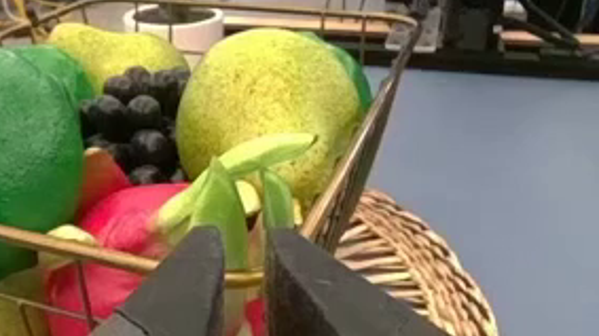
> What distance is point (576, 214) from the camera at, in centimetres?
47.6 centimetres
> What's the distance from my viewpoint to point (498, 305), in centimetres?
38.6 centimetres
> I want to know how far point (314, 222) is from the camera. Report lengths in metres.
0.226 metres
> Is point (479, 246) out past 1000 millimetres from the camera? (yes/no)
no
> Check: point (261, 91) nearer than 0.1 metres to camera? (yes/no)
no
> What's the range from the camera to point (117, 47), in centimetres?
39.4 centimetres
